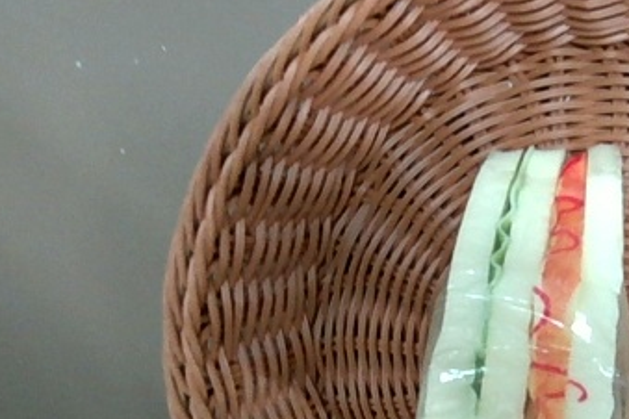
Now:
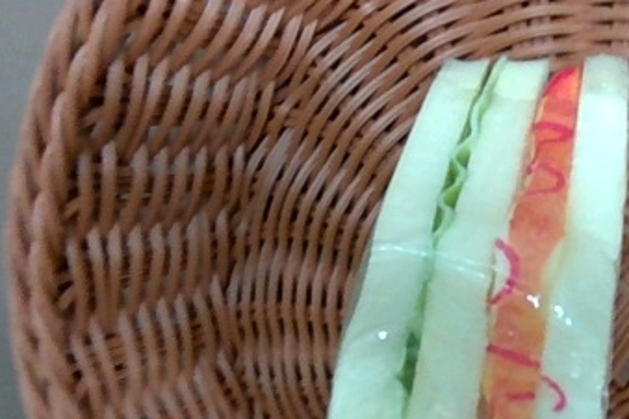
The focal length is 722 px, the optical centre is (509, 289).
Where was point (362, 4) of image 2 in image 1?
[424, 112]
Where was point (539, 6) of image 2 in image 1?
[557, 115]
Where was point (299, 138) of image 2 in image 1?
[374, 211]
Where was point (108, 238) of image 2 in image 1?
[234, 288]
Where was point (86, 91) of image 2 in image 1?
[231, 184]
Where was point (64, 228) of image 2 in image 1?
[207, 282]
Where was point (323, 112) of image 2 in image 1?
[393, 192]
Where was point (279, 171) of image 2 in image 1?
[357, 236]
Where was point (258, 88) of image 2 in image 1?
[344, 174]
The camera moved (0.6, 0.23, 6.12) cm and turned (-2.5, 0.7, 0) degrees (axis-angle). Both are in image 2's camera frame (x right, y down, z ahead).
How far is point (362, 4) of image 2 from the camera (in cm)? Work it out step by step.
Match in image 1: (424, 112)
Lens distortion: small
Without the rotation = (424, 112) rotated by (2.5, -0.7, 0) degrees = (414, 78)
Disparity in y = 78 - 4 = 74 px
Pixels from centre = 78 - 289 = -211 px
Depth = (focal length * move down - pixels from centre * move ahead) / disparity = (722 * 0.23 - (-211) * 6.12) / 74 = (166.06 - (-1291.32)) / 74 = 1457.38 / 74 = 19.7 cm
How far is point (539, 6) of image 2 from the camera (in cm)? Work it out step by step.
Match in image 1: (557, 115)
Lens distortion: small
Without the rotation = (557, 115) rotated by (2.5, -0.7, 0) degrees = (549, 81)
Disparity in y = 81 - 6 = 75 px
Pixels from centre = 81 - 289 = -208 px
Depth = (focal length * move down - pixels from centre * move ahead) / disparity = (722 * 0.23 - (-208) * 6.12) / 75 = (166.06 - (-1272.96)) / 75 = 1439.02 / 75 = 19.2 cm
